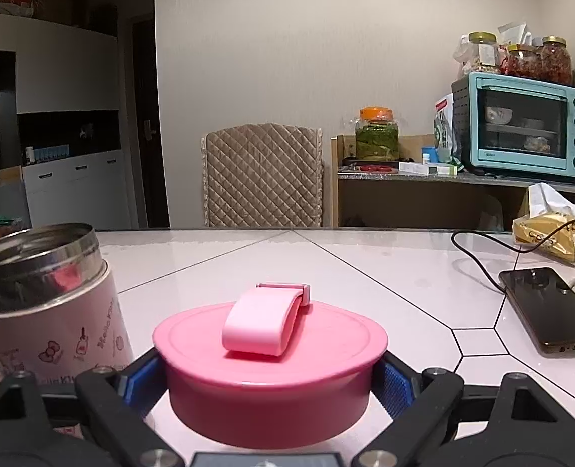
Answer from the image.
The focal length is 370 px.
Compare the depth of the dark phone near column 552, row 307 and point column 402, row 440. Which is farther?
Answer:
the dark phone near column 552, row 307
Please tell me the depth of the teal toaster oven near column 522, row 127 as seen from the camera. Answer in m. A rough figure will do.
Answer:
0.98m
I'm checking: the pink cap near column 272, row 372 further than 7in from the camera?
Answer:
no
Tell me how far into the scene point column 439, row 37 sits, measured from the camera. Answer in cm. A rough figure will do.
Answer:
118cm
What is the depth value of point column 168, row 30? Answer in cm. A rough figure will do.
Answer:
138cm
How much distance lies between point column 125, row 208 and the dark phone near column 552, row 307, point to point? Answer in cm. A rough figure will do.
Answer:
327cm
